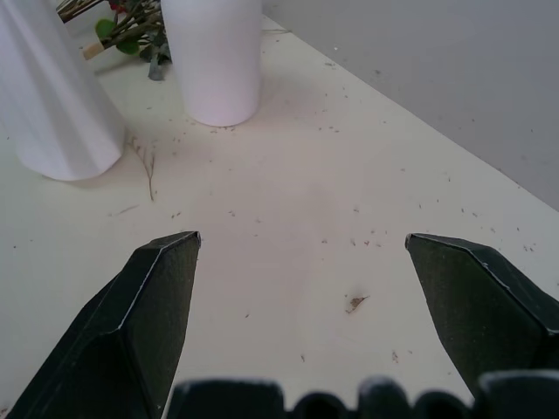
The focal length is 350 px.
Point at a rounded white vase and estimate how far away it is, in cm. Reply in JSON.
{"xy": [212, 34], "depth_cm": 24.9}
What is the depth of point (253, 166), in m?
0.30
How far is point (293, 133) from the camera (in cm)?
32.3
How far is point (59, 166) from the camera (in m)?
0.25
